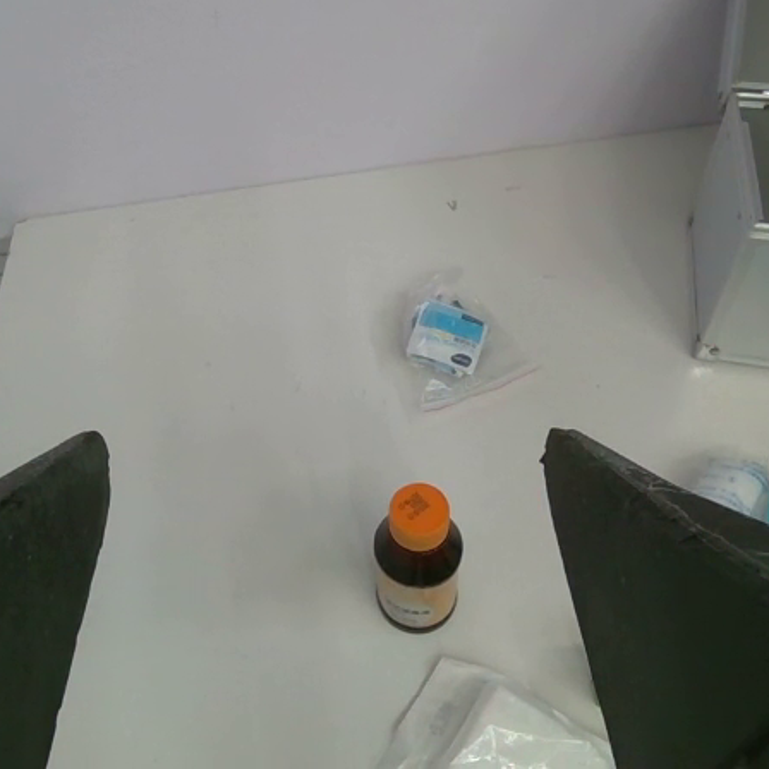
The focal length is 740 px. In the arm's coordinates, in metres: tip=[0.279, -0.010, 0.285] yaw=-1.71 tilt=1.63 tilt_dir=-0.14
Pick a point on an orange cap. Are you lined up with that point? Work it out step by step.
Orange cap: at (419, 515)
Spot straight below the gripper: below the image
Offset right in the image ≈ 0.027 m
Offset up in the image ≈ 0.092 m
Image right, in the arm's axes = (cos(yaw), sin(yaw)) = (cos(-1.71), sin(-1.71)) = (-0.139, -0.990)
Image up, in the arm's axes = (-sin(yaw), cos(yaw)) = (0.990, -0.139)
Move = offset right × image right + offset up × image up = 0.027 × (-0.139, -0.990) + 0.092 × (0.990, -0.139) = (0.087, -0.040) m
New position = tip + move = (0.279, -0.010) + (0.087, -0.040) = (0.366, -0.050) m
Distance to move = √(0.087² + (-0.040)²) = 0.096 m
Lined up (within 0.02 m)? 0.096 ≥ 0.02, so no
